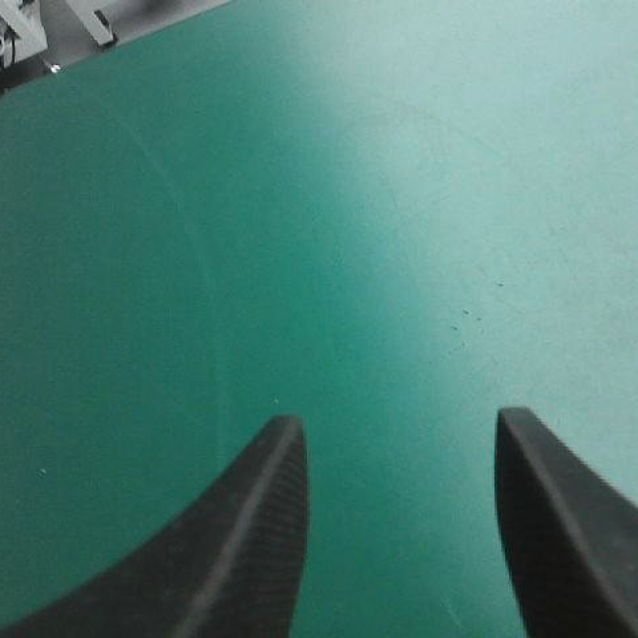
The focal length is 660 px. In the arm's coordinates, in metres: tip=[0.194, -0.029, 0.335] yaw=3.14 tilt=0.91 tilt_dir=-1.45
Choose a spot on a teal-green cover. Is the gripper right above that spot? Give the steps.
Teal-green cover: at (544, 186)
Where the gripper would land: (481, 601)
Error right in the picture ≈ 0.069 m
Error up in the picture ≈ 0.257 m
Picture right, in the arm's axes = (cos(yaw), sin(yaw)) = (cos(3.14), sin(3.14)) = (-1.000, 0.002)
Picture up, in the arm's axes = (-sin(yaw), cos(yaw)) = (-0.002, -1.000)
Move = error right × picture right + error up × picture up = 0.069 × (-1.000, 0.002) + 0.257 × (-0.002, -1.000) = (-0.070, -0.257) m
New position = tip + move = (0.194, -0.029) + (-0.070, -0.257) = (0.124, -0.286) m
Length of the move = √((-0.070)² + (-0.257)²) = 0.266 m
Lined up (within 0.02 m)? 0.266 ≥ 0.02, so no
